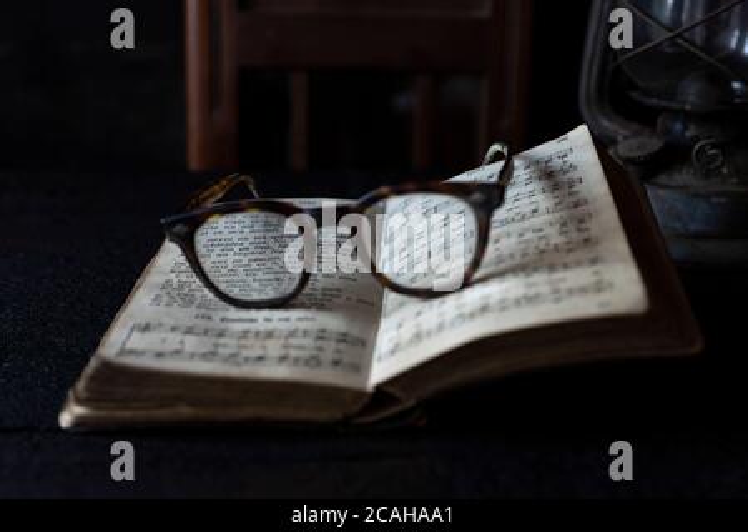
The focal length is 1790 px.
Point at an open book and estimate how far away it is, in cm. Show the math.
Position in the image: (399, 341)
Opposite edges: (70, 396), (664, 251)
Size in pixels = √((664 − 70)² + (396 − 251)²) = 611 px
Physical size ≈ 23.5 cm
Depth = focal length × physical size ÷ size in pixels = 1790 × 23.5 ÷ 611 = 68.8 cm
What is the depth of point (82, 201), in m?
1.047
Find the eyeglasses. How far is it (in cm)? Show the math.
Position in the image: (291, 236)
Opposite edges: (182, 250), (487, 223)
Size in pixels = √((487 − 182)² + (250 − 223)²) = 306 px
Physical size ≈ 13.5 cm
Depth = focal length × physical size ÷ size in pixels = 1790 × 13.5 ÷ 306 = 79.0 cm
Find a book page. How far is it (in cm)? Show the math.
Position in the image: (248, 333)
Opposite edges: (115, 323), (374, 333)
Size in pixels = √((374 − 115)² + (333 − 323)²) = 259 px
Physical size ≈ 10.4 cm
Depth = focal length × physical size ÷ size in pixels = 1790 × 10.4 ÷ 259 = 71.9 cm
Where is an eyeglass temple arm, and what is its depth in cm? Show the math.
Position in the image: (221, 190)
Opposite edges: (188, 201), (253, 180)
Size in pixels = √((253 − 188)² + (201 − 180)²) = 68 px
Physical size ≈ 3.3 cm
Depth = focal length × physical size ÷ size in pixels = 1790 × 3.3 ÷ 68 = 86.9 cm
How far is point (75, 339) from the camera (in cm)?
78.4
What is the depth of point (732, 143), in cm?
90.7
